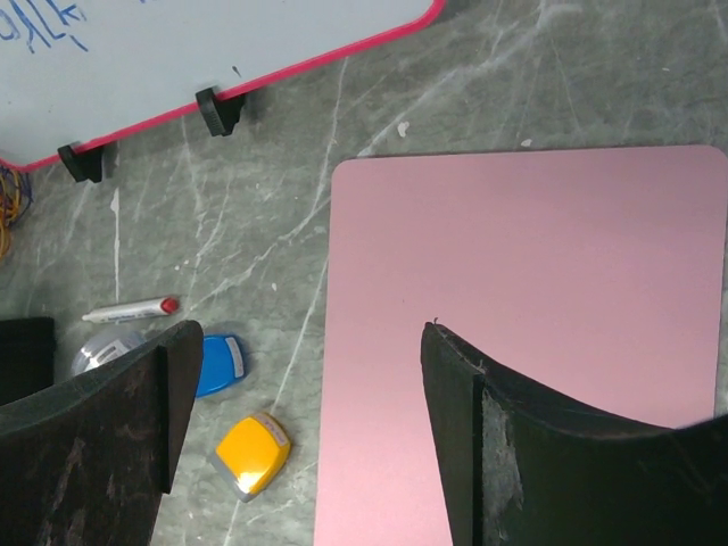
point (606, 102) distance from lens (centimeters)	27.8
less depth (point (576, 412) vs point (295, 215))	point (576, 412)
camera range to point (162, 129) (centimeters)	39.7
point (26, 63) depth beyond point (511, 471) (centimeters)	25.9
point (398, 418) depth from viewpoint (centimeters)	31.9
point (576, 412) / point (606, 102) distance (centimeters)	25.0
